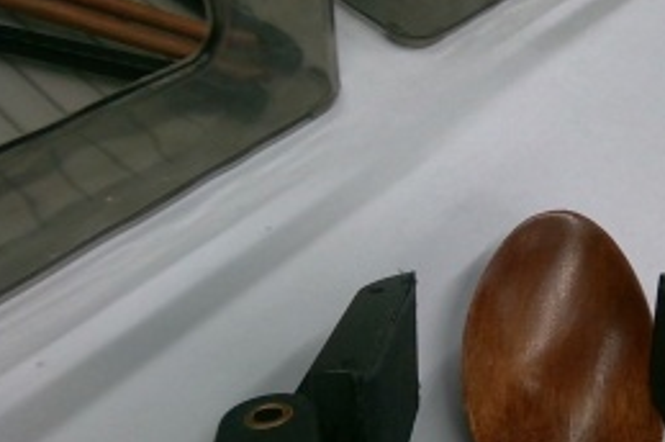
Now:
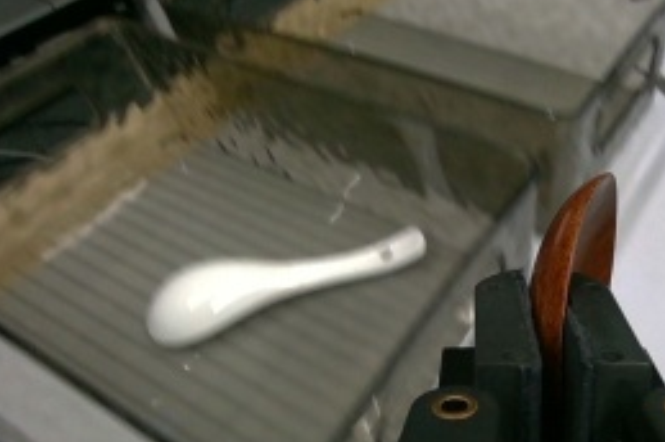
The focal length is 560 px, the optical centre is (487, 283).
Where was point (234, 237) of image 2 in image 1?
out of view
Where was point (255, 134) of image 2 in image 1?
out of view
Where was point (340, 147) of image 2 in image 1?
out of view
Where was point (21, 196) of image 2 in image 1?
out of view
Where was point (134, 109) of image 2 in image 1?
out of view
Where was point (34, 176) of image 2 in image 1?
out of view
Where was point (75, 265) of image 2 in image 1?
out of view
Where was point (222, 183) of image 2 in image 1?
out of view
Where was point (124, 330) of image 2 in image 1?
out of view
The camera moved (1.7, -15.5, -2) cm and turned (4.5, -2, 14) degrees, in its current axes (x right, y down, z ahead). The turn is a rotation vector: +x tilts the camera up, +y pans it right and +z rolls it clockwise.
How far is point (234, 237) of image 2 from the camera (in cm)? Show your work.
Same point in image 1: out of view, so can't triangulate
Depth ≈ 29.9 cm
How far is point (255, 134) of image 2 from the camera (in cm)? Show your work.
Same point in image 1: out of view, so can't triangulate
Depth ≈ 31.0 cm
